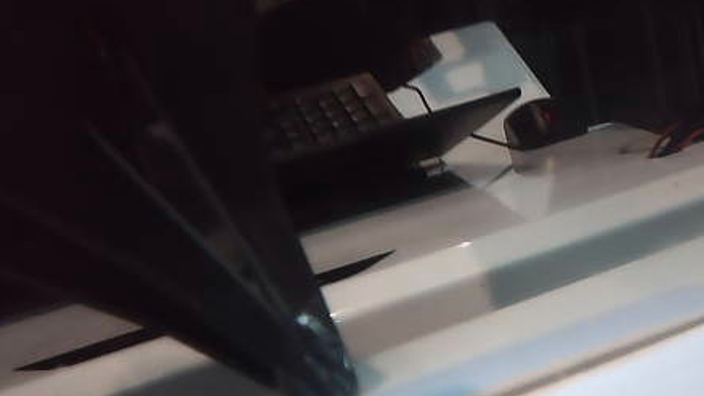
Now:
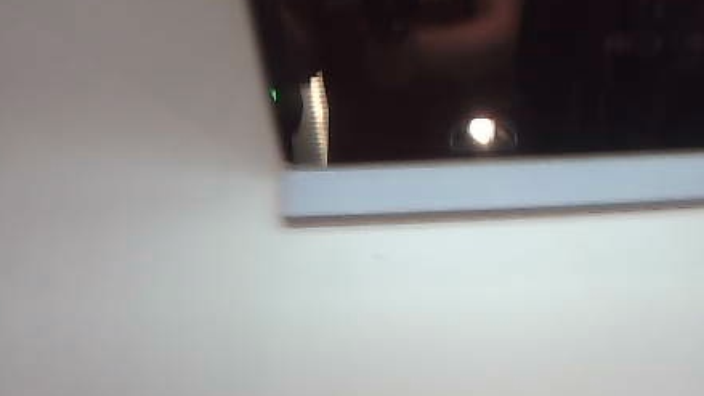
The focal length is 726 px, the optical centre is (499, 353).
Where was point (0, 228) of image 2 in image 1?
out of view
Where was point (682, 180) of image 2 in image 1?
out of view
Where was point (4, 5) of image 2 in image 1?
out of view
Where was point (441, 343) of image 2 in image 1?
out of view
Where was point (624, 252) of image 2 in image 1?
out of view
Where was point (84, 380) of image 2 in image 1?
out of view
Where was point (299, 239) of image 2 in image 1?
out of view
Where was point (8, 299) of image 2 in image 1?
out of view
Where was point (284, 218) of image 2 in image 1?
out of view
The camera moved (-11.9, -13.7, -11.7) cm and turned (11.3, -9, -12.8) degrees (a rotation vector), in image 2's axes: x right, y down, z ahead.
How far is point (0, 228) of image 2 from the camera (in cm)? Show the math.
Match in image 1: out of view, so can't triangulate
Estimated depth ≈ 25.9 cm
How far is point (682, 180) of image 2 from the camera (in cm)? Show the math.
Match in image 1: out of view, so can't triangulate
Estimated depth ≈ 28.5 cm
